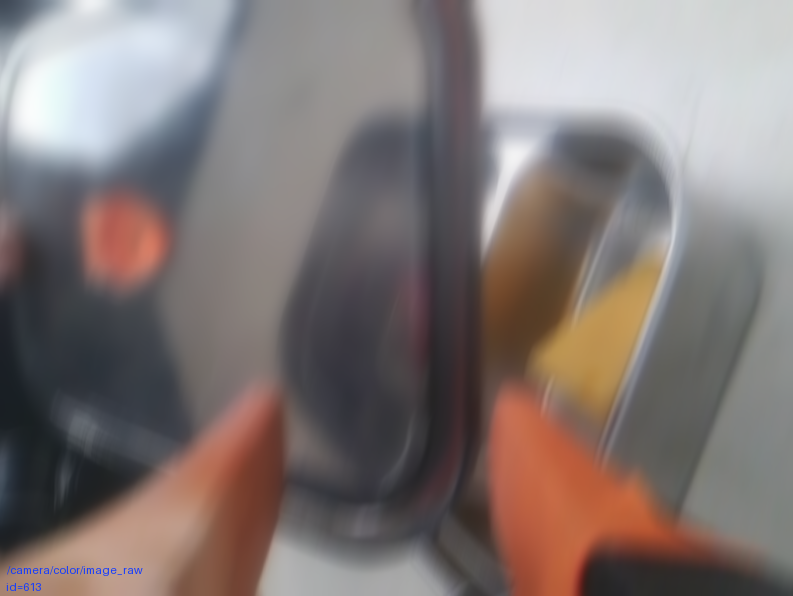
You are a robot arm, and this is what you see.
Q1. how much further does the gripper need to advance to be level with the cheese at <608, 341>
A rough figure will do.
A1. about 8 centimeters

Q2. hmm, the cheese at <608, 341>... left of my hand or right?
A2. right

